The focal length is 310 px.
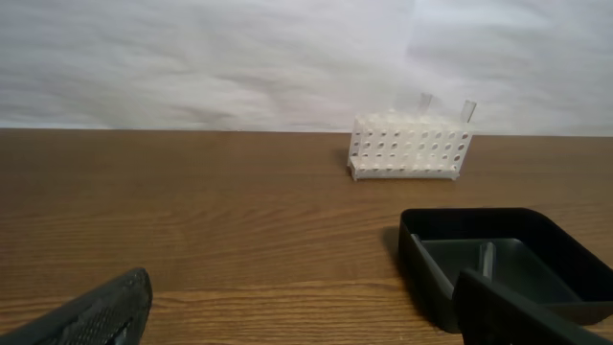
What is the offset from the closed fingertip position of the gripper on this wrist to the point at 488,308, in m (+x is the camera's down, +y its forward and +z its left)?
(-0.002, -0.019, -0.048)

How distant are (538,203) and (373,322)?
36.5 centimetres

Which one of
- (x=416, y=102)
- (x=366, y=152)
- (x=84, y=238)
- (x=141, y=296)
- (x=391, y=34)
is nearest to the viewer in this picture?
(x=141, y=296)

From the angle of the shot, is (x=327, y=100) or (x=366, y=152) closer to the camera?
(x=366, y=152)

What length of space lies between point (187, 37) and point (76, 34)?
181 mm

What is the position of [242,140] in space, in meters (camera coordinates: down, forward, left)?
(-0.063, 0.588, 0.110)

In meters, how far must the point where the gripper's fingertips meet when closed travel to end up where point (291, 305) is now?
0.209

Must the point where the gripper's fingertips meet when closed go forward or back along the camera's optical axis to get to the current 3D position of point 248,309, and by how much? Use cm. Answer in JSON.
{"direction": "forward", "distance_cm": 18.4}

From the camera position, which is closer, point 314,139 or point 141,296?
point 141,296

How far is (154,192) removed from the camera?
1.404ft

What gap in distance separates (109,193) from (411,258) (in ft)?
1.287

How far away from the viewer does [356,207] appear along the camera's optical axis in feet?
1.402

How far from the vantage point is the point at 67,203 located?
39.3 cm

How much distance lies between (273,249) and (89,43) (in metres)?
0.482

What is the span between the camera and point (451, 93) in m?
0.640

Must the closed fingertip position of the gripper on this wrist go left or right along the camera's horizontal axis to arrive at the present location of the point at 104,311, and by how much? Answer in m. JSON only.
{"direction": "left", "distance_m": 0.049}

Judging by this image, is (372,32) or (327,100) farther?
(327,100)

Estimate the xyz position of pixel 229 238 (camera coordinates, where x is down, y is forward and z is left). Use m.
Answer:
(0.075, 0.359, 0.083)

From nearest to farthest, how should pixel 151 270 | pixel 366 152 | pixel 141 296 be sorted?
pixel 141 296 → pixel 151 270 → pixel 366 152

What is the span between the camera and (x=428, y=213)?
13.97 inches

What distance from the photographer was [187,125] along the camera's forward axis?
611 mm

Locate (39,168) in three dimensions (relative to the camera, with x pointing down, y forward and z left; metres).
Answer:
(-0.008, 0.460, 0.391)

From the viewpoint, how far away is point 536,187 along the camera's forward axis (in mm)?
512

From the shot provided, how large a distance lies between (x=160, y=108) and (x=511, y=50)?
695 millimetres

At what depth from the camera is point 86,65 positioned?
1.768ft

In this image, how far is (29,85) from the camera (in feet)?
1.791

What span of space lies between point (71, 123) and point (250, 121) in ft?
1.111
